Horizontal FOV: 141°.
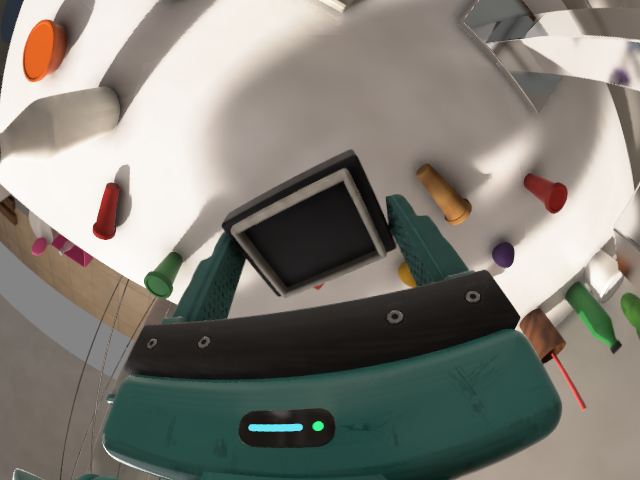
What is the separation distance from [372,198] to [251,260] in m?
0.075

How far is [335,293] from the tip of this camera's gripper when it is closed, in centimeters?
30.6

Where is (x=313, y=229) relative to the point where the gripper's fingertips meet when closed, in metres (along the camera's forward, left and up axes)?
(-0.017, -0.001, -0.003)

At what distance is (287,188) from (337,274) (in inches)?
2.14

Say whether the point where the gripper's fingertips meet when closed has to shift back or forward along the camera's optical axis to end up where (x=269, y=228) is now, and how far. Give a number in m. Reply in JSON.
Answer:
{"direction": "back", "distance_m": 0.018}

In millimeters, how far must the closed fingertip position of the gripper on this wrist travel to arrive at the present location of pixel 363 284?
301

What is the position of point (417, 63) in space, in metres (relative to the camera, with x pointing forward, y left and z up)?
(0.251, -0.118, 0.214)

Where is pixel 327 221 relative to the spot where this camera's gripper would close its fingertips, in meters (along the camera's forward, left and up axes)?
(-0.019, -0.008, 0.001)

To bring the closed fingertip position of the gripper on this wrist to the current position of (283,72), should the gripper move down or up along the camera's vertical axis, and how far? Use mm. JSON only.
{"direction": "up", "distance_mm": 187}

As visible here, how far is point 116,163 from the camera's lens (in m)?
0.300

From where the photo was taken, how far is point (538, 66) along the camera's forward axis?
195 mm

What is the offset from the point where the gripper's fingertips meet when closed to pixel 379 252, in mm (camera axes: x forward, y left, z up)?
(-16, -36, -15)

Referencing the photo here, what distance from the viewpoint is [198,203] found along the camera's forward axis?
1.128 ft

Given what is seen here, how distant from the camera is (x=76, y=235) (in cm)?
36.2

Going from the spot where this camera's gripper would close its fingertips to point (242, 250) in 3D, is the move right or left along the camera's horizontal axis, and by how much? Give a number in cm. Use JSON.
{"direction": "left", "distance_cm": 3.9}

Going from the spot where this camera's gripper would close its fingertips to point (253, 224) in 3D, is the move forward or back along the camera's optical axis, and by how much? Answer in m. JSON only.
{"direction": "back", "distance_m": 0.027}

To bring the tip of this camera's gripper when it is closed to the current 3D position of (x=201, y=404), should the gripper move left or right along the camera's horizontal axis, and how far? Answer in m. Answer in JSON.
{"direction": "left", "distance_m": 0.022}

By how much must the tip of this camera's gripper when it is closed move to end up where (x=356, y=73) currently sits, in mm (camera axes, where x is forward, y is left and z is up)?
(108, -47, 187)

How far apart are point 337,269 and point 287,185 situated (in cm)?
5.4

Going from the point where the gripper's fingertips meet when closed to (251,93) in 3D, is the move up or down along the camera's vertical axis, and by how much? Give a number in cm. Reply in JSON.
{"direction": "up", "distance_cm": 16.6}
